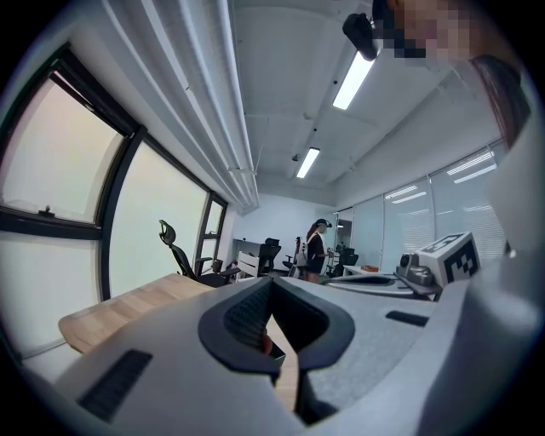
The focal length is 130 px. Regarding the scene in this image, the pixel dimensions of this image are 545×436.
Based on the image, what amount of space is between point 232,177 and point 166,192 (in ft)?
3.865

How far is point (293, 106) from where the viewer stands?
5.984 feet

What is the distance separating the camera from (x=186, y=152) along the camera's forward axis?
106.0 cm

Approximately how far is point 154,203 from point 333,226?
4.658 m

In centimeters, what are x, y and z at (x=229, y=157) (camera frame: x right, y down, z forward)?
(-53.3, -73.5, 147.2)

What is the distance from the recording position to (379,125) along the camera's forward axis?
176.1 cm

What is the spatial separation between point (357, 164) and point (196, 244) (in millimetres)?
4618

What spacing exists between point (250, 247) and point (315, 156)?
3.072 metres

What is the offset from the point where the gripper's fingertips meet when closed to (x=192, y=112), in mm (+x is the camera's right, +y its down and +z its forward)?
(-714, -963, 726)

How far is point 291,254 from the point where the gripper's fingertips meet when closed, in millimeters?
4108

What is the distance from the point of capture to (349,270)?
89.10 inches

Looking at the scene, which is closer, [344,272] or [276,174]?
[344,272]

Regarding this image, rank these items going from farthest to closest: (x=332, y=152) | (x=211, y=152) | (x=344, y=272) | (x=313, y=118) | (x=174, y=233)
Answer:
(x=332, y=152), (x=344, y=272), (x=313, y=118), (x=211, y=152), (x=174, y=233)

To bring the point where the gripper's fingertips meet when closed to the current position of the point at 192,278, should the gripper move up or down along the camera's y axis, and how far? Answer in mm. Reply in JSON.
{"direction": "down", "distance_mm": 514}

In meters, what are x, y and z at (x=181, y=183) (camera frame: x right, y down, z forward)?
(-1.217, -0.438, 1.491)

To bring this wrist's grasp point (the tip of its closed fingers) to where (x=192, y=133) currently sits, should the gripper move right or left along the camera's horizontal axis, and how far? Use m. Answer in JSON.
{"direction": "left", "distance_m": 0.795}

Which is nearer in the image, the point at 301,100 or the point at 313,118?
the point at 301,100

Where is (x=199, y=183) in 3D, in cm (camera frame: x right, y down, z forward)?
(-117.2, -52.6, 187.9)

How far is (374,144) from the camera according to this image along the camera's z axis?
226.4 cm

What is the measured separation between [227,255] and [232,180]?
1.850 metres

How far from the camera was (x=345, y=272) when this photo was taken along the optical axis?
245.4cm

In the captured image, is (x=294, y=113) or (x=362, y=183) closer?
(x=294, y=113)

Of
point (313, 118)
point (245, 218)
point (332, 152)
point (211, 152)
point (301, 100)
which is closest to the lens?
point (211, 152)

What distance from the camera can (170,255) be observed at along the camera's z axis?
4.707ft

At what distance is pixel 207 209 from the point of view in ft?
7.476

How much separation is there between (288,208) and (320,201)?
124.2cm

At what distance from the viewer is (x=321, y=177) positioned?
14.393 feet
